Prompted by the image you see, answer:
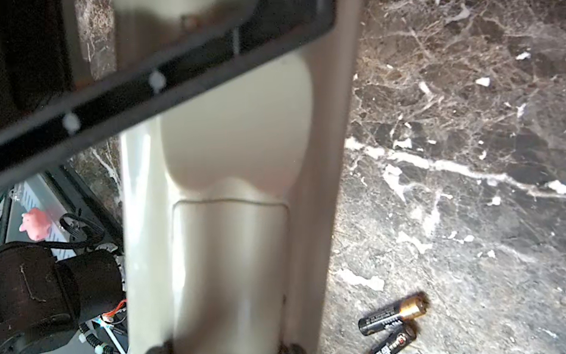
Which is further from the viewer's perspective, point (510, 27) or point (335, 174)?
point (510, 27)

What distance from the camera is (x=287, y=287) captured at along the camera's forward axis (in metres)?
0.087

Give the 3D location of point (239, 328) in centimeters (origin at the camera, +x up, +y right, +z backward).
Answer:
(-2.9, -1.0, -8.5)

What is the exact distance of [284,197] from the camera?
0.080m

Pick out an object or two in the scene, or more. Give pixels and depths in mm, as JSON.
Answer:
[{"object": "batteries", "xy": [396, 331], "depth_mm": 269}, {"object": "battery cover", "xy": [229, 262], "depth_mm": 82}]

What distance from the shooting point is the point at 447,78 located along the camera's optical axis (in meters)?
0.240

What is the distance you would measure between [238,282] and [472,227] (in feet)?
0.643

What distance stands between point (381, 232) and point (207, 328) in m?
0.203

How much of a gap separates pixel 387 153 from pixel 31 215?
1.583 feet

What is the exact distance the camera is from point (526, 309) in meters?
0.236

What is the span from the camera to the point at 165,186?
0.077 metres

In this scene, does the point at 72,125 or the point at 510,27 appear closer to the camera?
the point at 72,125

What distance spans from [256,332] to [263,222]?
0.023m

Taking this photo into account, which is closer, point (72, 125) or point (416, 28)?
point (72, 125)

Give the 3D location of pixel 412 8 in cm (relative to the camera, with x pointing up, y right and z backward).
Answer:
(9.4, 7.5, -24.4)

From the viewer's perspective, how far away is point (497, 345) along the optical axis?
0.807 feet

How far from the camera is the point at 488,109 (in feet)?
0.759

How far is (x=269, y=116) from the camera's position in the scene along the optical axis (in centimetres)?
7.6
